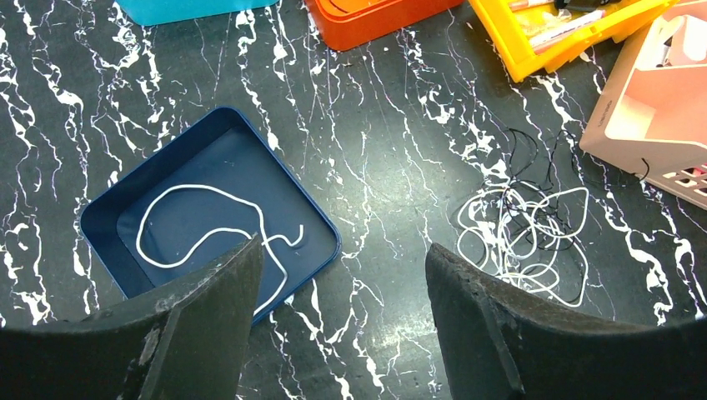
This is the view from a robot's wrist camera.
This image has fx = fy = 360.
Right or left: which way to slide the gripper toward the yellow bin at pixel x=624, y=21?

right

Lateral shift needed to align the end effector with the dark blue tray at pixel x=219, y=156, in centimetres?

13.6 to the left

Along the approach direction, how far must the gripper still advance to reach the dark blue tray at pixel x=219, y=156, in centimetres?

20.8

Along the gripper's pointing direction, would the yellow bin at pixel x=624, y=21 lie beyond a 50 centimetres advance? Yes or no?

no

